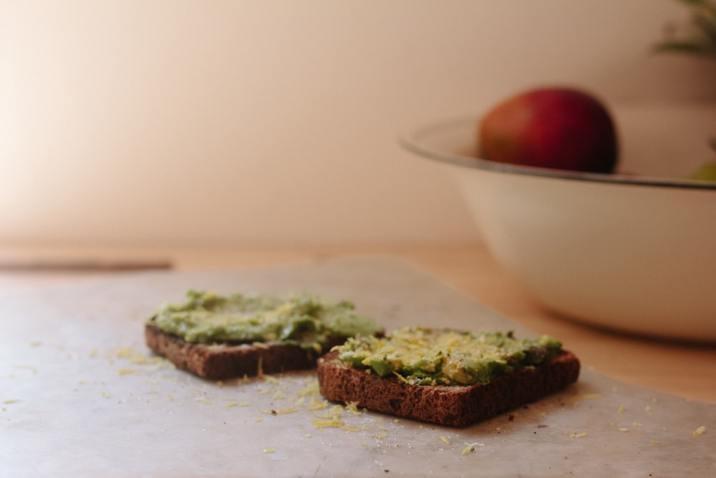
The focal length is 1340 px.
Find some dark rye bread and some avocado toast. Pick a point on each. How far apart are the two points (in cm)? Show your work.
Dark rye bread: at (444, 395), depth ≈ 61.4 cm
Avocado toast: at (444, 374), depth ≈ 62.7 cm
Difference in the image plane ≈ 0.9 cm
Depth difference = 62.7 - 61.4 = 1.3 cm
Total distance = √(difference in the image plane² + depth difference²) = √(0.9² + 1.3²) = 1.6 cm
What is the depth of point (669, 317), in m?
0.74
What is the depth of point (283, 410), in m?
0.64
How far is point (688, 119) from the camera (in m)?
0.94
